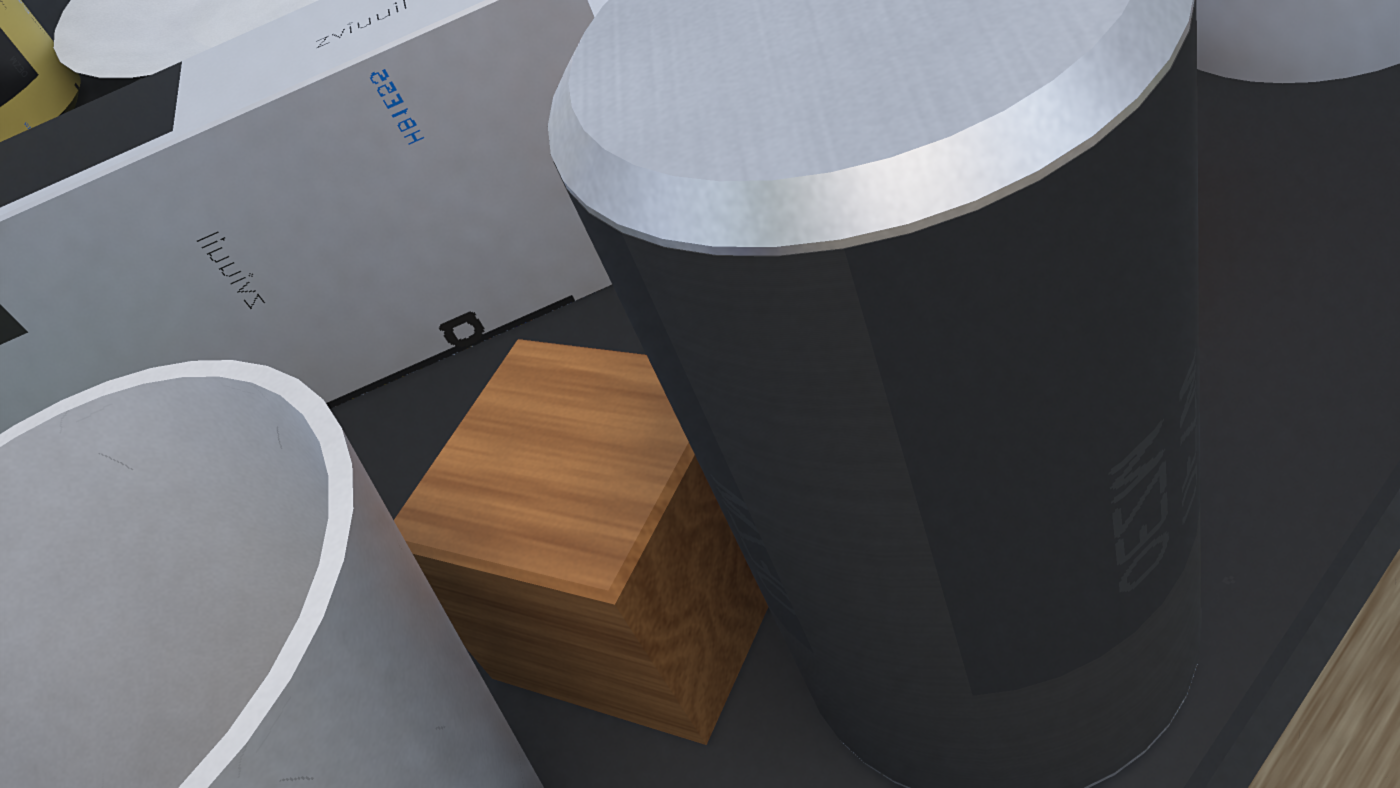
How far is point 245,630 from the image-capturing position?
0.187 metres

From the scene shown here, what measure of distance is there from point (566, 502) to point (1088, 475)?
87mm

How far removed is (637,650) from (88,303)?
0.163 meters

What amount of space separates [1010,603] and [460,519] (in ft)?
0.303

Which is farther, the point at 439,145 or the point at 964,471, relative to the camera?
the point at 439,145

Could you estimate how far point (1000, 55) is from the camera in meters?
0.101

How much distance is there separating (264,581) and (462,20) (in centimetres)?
12.5

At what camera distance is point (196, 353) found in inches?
10.93

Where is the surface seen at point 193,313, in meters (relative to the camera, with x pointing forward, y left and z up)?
(0.271, 0.118, 0.019)

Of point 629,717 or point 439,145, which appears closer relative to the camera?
point 629,717

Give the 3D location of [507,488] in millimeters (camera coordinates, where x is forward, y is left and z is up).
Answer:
(191, 32, -16)

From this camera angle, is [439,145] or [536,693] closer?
[536,693]

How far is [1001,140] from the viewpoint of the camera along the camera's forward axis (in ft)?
0.314

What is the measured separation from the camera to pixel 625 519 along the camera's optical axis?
17.9 cm

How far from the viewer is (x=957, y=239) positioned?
9.8 centimetres

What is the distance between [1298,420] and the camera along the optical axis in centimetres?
21.0

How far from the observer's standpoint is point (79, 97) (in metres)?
0.502

